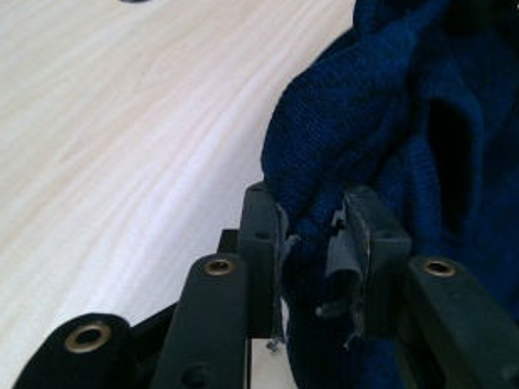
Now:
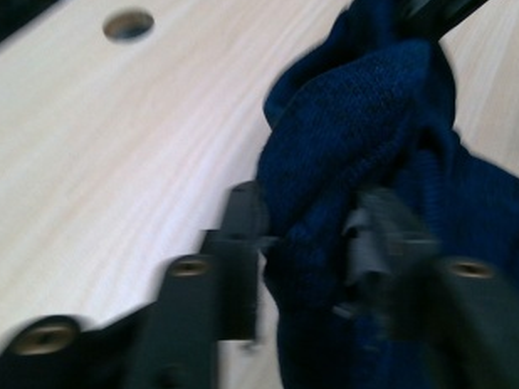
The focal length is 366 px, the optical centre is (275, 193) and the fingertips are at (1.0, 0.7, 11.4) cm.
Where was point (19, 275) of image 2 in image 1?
[8, 242]
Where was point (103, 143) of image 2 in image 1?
[104, 108]
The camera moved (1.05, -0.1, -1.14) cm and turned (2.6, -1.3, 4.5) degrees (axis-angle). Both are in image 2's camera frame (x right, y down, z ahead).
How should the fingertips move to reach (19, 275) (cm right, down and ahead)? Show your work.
Match in image 1: (8, 242)
Lens distortion: small
Corrected for the turn = (8, 242) rotated by (-2.6, 1.3, -4.5) degrees = (24, 278)
Parallax in x = 24 − 19 = 5 px, too small to triangulate
Estimated depth ≈ 23.5 cm
Right of the camera ≈ -16.7 cm
Down from the camera ≈ 5.4 cm
Offset = (right, down, depth) − fingertips = (-16.7, 5.4, 23.5) − (1.0, 0.7, 11.4) = (-17.7, 4.7, 12.1) cm
Between the fingers? no
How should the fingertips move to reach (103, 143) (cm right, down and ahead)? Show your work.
Match in image 1: (104, 108)
Lens distortion: small
Corrected for the turn = (104, 108) rotated by (-2.6, 1.3, -4.5) degrees = (110, 139)
Parallax in x = 110 − 103 = 7 px, too small to triangulate
Estimated depth ≈ 28.7 cm
Right of the camera = (x − centre x) × depth / focal length = (103 − 275) × 28.7 / 366 = -13.5 cm
Down from the camera = (y − centre y) × depth / focal length = (143 − 193) × 28.7 / 366 = -3.9 cm
Offset = (right, down, depth) − fingertips = (-13.5, -3.9, 28.7) − (1.0, 0.7, 11.4) = (-14.5, -4.6, 17.3) cm
Between the fingers? no
